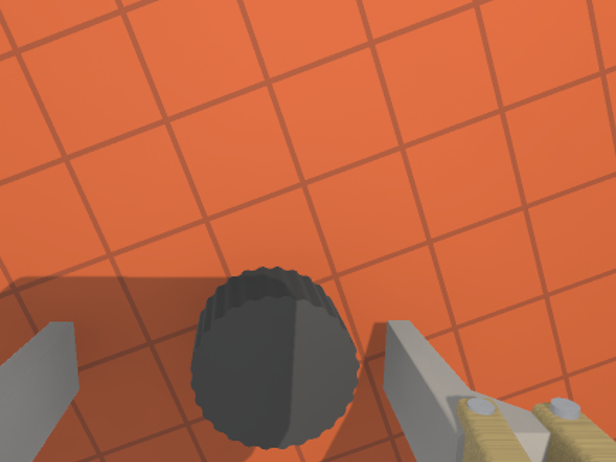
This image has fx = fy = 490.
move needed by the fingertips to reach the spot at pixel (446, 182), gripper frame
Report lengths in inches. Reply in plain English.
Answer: In the end effector's own frame, reaching the spot at pixel (446, 182) takes a move of 2.3 inches to the right, 1.8 inches up and 0.4 inches forward.
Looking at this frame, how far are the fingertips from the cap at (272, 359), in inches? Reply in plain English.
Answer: Distance from the fingertips to the cap at (272, 359): 0.7 inches.
